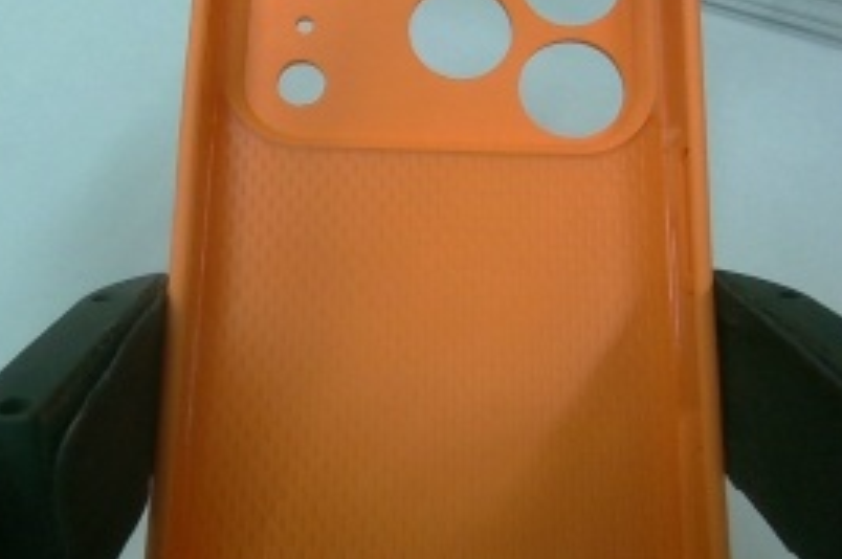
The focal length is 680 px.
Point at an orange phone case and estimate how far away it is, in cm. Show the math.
Position in the image: (444, 466)
Edges: (174, 270), (708, 270)
Apparent size = 708 − 174 = 534 px
Real size ≈ 6.8 cm
Distance = focal length × real size / apparent size = 680 × 6.8 / 534 = 8.7 cm
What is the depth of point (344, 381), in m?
0.090
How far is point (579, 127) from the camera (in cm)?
19.3
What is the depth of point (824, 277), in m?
0.164
